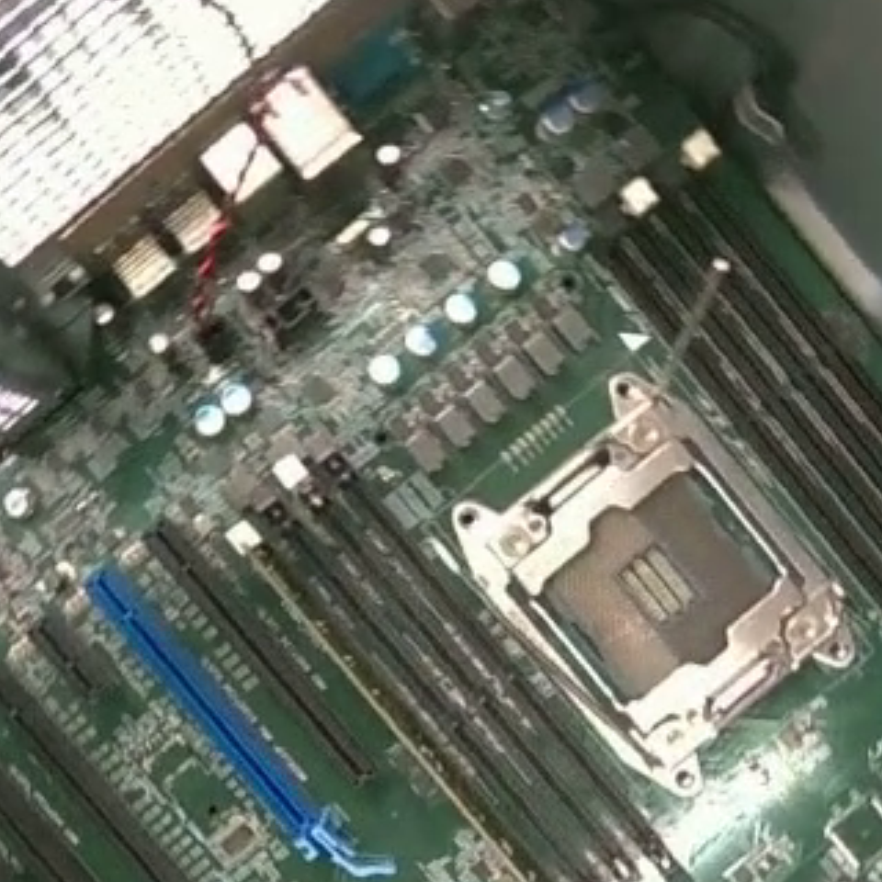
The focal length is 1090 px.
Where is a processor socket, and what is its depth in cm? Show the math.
Position in the image: (646, 569)
Edges: (560, 467), (754, 700)
Apparent span = sqrt((754 - 560)**2 + (700 - 467)**2) = 303 px
Physical span ~ 8.3 cm
Depth = focal length * physical span / apparent span = 1090 * 8.3 / 303 = 29.9 cm
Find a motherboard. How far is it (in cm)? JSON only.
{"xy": [489, 541], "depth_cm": 29.6}
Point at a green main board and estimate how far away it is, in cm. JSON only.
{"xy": [850, 797], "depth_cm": 30.5}
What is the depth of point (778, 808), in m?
0.304
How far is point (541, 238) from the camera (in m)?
0.297
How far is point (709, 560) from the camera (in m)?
0.299
